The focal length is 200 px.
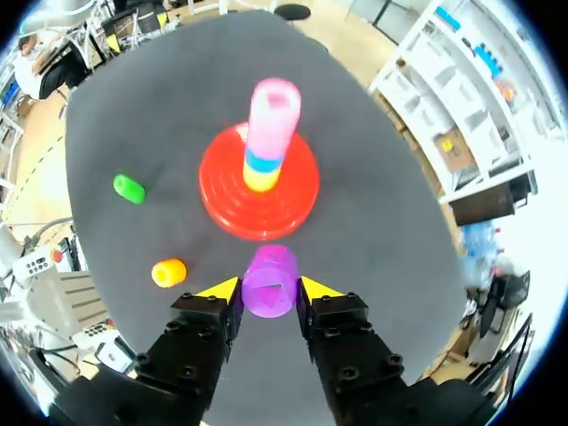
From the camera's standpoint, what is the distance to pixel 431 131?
3.515ft

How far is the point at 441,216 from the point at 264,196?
0.389 meters

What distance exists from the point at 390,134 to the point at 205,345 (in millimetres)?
439

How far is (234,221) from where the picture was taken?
244mm

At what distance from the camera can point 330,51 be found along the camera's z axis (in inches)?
53.57

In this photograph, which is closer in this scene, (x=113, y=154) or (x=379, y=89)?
(x=113, y=154)

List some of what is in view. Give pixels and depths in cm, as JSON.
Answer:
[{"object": "pink cylinder", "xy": [271, 118], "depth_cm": 12.7}, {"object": "purple cylinder", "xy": [270, 281], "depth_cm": 11.7}, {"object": "orange cylinder", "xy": [168, 272], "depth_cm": 19.4}]

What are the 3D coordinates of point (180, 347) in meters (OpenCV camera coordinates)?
(-0.043, 0.057, 0.061)

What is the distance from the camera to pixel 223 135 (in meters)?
0.265

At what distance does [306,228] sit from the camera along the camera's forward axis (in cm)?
28.4

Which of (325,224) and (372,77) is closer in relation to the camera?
(325,224)

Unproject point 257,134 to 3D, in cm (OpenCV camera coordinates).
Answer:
(-2.1, -6.3, 14.8)

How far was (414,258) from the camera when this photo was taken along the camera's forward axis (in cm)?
30.9

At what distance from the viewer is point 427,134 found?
1.115 m

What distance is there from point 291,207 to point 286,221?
0.020 meters

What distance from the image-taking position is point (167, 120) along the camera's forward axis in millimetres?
273

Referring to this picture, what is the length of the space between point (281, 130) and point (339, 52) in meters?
2.003
